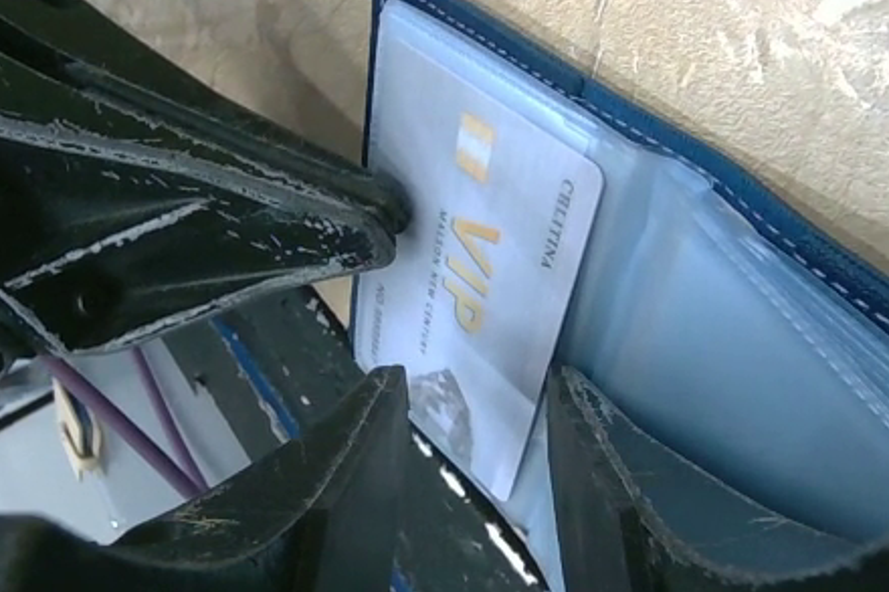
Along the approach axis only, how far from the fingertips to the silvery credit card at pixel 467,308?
About 15 mm.
